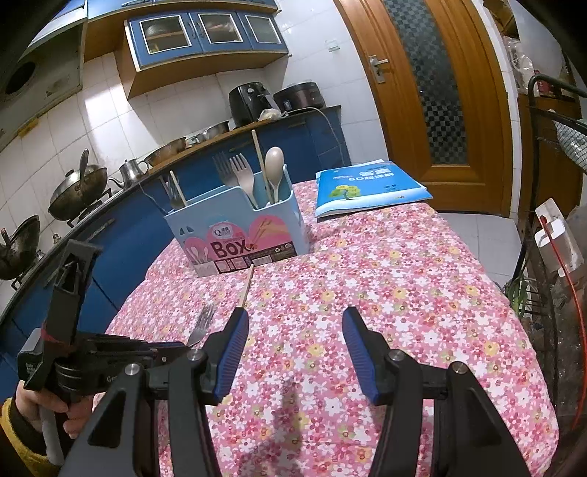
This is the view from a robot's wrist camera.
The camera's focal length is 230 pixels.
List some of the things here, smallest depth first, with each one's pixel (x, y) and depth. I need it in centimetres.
1. metal fork: [203, 321], 24.1 cm
2. blue utensil box: [219, 230], 28.0 cm
3. beige spoon: [274, 163], 28.6 cm
4. metal fork: [242, 170], 29.6 cm
5. blue book: [374, 184], 39.9 cm
6. metal pan: [171, 149], 78.1 cm
7. metal kettle: [131, 172], 83.1 cm
8. metal pan: [211, 132], 100.6 cm
9. black air fryer: [247, 101], 101.4 cm

